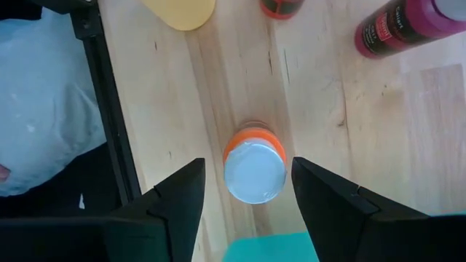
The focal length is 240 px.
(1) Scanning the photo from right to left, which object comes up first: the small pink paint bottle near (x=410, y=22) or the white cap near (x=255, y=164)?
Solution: The small pink paint bottle.
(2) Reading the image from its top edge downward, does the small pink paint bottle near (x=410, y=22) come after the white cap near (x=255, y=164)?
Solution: No.
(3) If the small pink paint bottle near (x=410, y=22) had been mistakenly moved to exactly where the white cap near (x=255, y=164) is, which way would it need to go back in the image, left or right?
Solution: Right.
